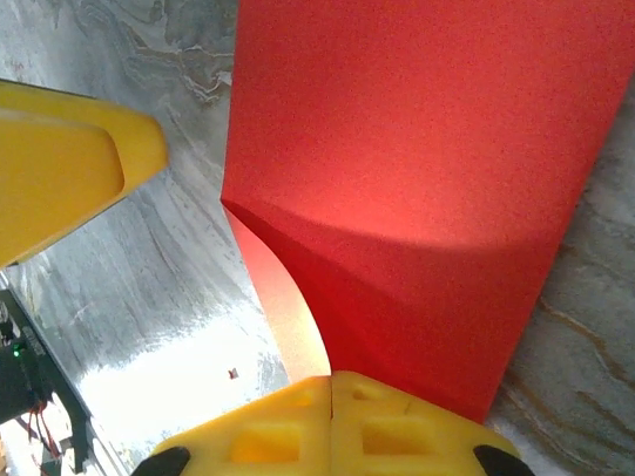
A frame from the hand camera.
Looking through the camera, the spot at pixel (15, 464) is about six hundred sixty-four millimetres away.
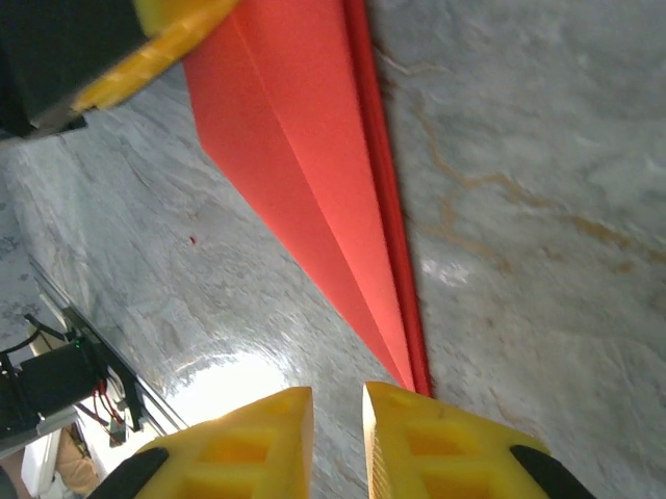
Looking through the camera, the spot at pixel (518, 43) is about seventy-six millimetres away.
